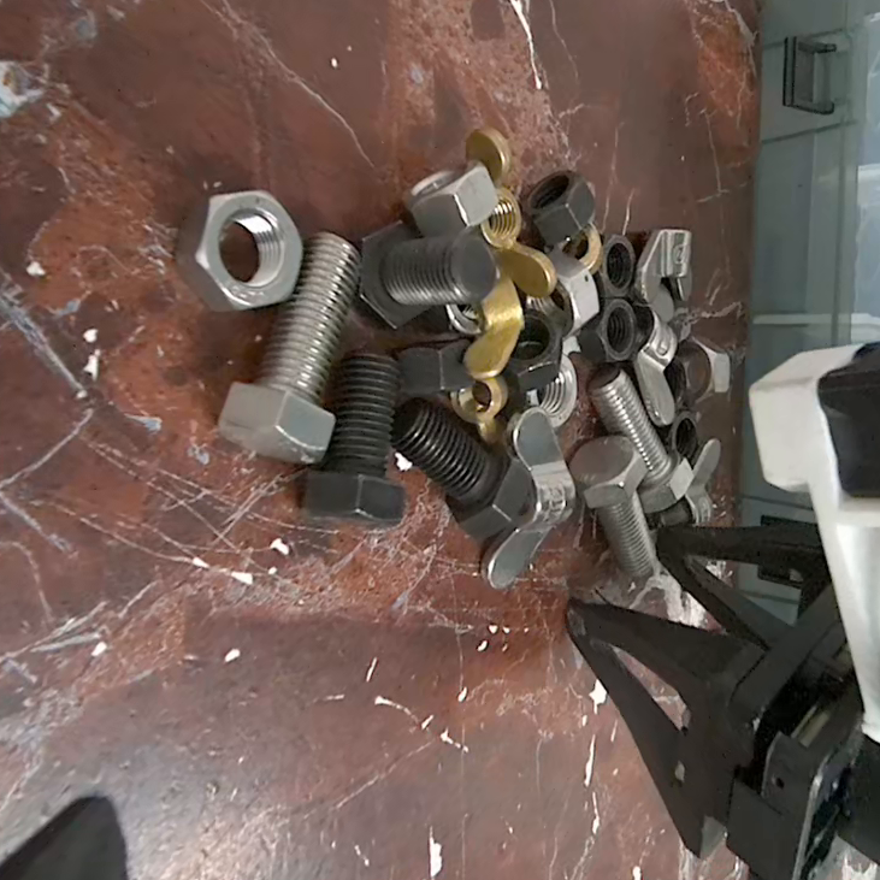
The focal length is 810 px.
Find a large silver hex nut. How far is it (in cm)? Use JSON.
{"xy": [234, 210], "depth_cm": 17.6}
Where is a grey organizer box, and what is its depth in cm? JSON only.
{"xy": [827, 284], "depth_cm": 34.5}
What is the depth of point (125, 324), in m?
0.173
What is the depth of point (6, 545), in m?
0.157
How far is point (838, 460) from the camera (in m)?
0.198
